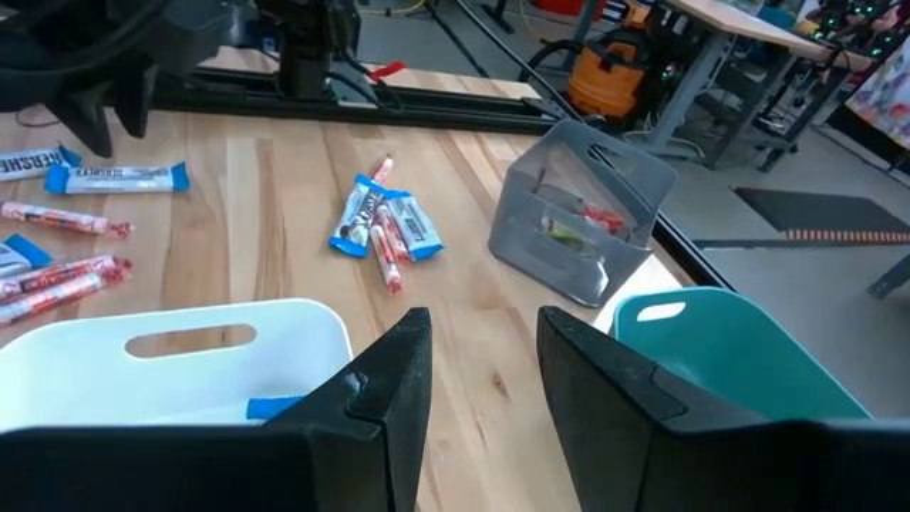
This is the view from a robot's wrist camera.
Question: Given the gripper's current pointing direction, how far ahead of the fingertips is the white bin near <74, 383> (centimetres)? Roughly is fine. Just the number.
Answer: 8

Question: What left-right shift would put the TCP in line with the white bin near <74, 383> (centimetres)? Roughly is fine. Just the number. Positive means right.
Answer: -18

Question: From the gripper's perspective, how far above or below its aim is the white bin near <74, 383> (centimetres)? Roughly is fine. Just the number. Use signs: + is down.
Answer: 7

